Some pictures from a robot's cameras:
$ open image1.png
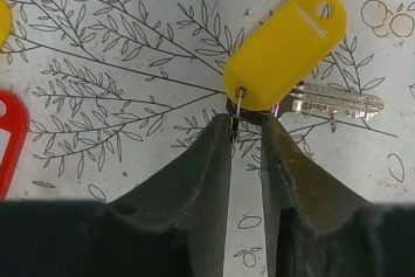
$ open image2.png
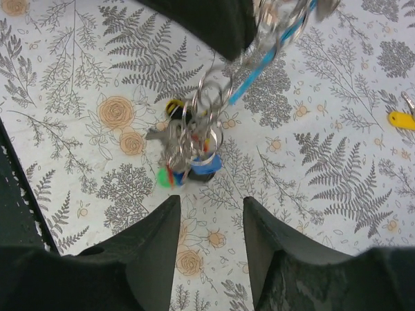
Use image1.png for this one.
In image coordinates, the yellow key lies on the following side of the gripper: right.
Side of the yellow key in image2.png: right.
